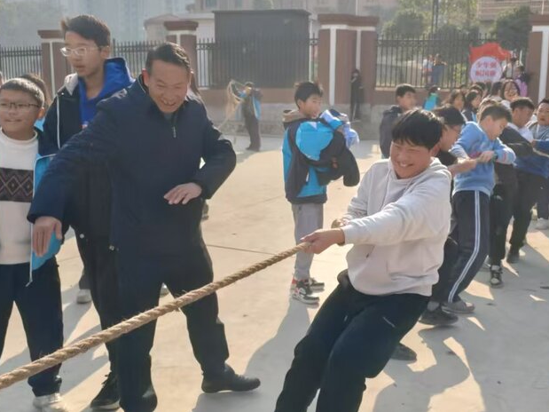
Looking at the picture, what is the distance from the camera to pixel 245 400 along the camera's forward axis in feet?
11.4

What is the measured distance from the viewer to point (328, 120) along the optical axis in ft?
16.0

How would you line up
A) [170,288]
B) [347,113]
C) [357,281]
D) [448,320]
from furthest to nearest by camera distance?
1. [347,113]
2. [448,320]
3. [170,288]
4. [357,281]

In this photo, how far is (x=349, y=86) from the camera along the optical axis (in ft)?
56.7

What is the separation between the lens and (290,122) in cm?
502

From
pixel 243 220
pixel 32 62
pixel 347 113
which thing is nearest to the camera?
pixel 243 220

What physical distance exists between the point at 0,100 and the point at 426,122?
1998 millimetres

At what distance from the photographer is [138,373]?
3.11 m

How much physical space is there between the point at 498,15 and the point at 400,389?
25280 millimetres

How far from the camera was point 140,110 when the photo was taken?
9.75ft

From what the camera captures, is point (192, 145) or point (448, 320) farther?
point (448, 320)

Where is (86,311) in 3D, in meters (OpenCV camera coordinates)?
(-1.33, 0.75, 4.81)

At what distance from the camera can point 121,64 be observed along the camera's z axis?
11.5ft

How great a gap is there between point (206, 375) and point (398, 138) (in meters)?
1.66

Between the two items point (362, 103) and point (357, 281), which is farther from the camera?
point (362, 103)

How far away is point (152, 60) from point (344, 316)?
1.39 metres

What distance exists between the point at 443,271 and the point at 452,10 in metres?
34.4

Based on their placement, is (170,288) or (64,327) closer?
(170,288)

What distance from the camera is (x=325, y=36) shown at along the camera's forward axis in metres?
17.3

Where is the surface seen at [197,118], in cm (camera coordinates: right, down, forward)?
(-36, -41, 316)

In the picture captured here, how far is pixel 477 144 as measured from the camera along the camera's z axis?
4.72 m

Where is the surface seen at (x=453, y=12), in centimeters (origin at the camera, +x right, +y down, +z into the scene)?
(998, -1074, 3617)

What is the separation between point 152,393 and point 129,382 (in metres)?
0.13
